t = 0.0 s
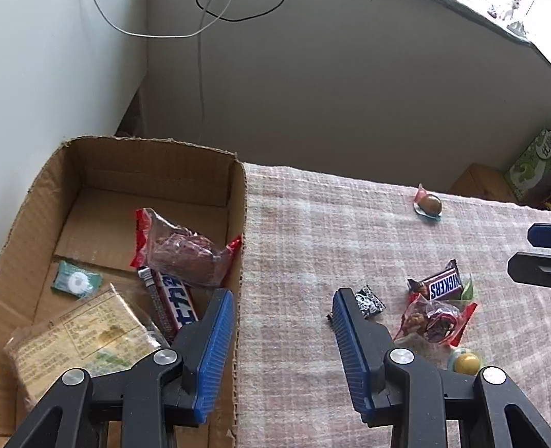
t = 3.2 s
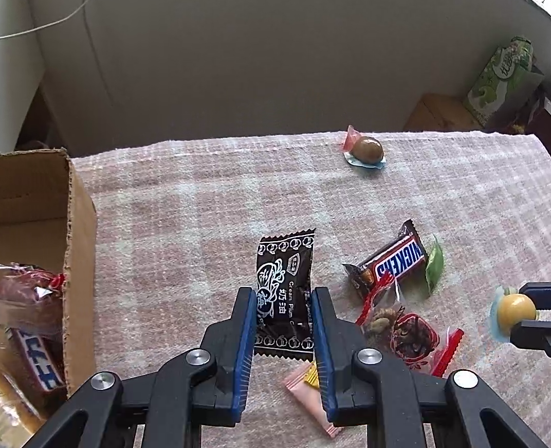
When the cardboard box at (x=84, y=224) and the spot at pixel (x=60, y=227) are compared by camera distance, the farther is the spot at pixel (x=60, y=227).
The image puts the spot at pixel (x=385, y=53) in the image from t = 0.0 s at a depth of 56.9 cm.
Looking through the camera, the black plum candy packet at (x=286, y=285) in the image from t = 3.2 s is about 11.9 cm away.
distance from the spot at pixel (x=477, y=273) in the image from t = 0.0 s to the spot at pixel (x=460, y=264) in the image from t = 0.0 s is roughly 2.8 cm
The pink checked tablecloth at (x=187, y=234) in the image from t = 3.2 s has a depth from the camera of 21.1 cm.
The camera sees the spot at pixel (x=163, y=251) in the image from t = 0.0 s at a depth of 20.1 cm.
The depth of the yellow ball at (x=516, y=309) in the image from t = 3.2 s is 13.0 cm.
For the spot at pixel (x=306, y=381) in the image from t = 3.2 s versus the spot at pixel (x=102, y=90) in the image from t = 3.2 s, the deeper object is the spot at pixel (x=102, y=90) in the image from t = 3.2 s.
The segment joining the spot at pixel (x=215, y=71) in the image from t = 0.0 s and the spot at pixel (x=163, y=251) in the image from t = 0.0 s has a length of 52.5 cm.
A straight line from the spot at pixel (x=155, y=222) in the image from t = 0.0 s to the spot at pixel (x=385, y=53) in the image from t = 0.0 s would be 60.1 cm long.
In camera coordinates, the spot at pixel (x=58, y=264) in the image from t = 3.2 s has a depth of 17.8 cm.
